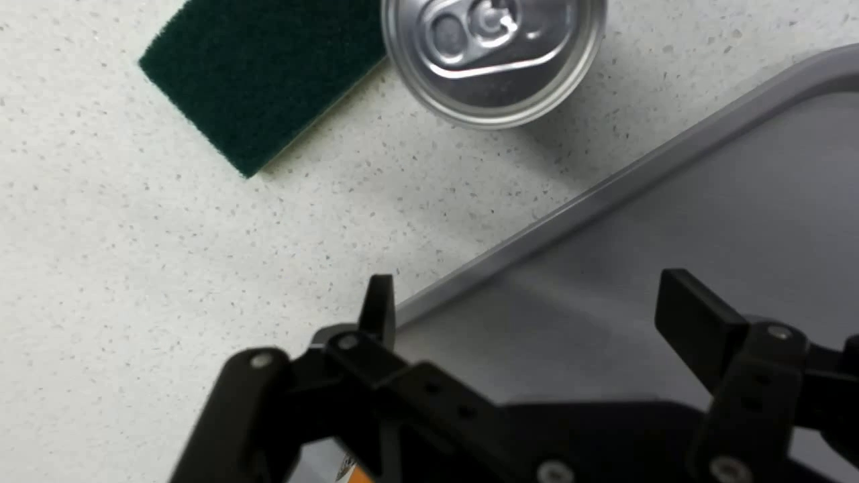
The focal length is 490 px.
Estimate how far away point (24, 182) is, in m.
0.270
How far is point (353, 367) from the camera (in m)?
0.103
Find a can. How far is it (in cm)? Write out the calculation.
Location: (490, 56)
Edge pixels: (394, 64), (590, 64)
Size in the image = 590 - 394 = 196 px
Physical size ≈ 4.9 cm
Depth = focal length * physical size / size in the image = 490 * 4.9 / 196 = 12.2 cm
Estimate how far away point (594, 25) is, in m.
0.116
